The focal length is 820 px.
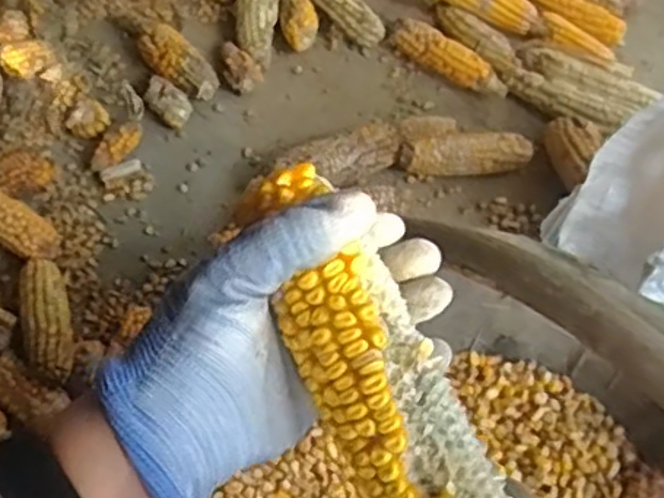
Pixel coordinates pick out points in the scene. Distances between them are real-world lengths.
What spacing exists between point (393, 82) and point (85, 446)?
0.746 metres

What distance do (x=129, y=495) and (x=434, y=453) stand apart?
0.110 m

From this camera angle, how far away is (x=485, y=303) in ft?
2.242

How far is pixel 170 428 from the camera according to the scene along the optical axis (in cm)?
28.6

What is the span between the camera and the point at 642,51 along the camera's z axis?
99.0 cm

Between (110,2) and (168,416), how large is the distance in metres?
0.823

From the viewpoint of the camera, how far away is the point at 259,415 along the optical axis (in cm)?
30.4

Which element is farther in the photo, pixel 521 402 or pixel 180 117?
pixel 180 117

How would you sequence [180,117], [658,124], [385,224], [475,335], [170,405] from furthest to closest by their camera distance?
[180,117]
[658,124]
[475,335]
[385,224]
[170,405]

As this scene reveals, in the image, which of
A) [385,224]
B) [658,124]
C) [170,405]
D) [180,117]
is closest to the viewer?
[170,405]

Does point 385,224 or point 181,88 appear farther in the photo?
point 181,88

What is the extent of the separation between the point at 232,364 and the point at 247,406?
19 mm

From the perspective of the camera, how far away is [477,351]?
703mm

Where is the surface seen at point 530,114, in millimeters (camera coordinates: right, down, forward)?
(218, -150, 939)

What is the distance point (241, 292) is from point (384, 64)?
28.38 inches

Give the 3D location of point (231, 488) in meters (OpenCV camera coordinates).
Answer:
(-0.077, 0.183, 0.619)

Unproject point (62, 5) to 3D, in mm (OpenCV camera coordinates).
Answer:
(-333, -302, 975)

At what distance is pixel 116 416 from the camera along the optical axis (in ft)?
0.918

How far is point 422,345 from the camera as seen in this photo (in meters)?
0.313

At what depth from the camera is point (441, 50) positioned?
3.059ft

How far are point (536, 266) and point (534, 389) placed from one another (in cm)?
35.4

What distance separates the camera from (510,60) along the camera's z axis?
36.66 inches

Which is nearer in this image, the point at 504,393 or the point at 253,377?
the point at 253,377
